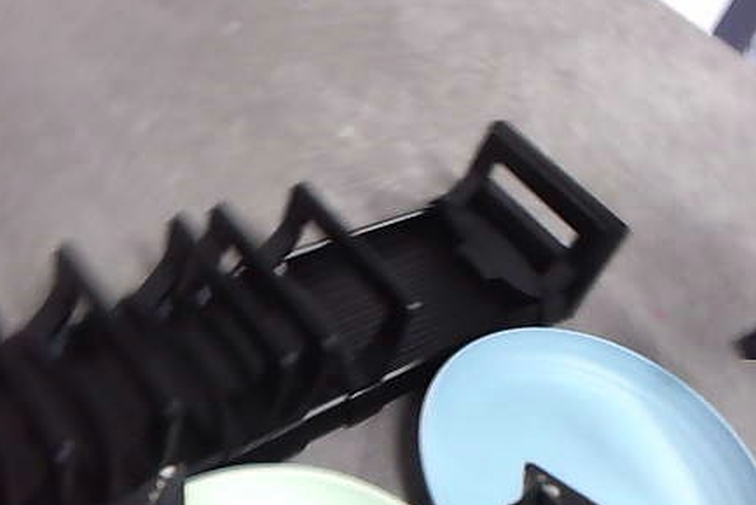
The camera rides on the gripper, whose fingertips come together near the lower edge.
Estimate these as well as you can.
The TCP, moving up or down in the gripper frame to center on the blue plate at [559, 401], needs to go 13.6 centimetres down.
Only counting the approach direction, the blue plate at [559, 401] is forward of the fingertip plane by 32.3 centimetres.
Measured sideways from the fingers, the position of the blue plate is 12.5 centimetres to the right.
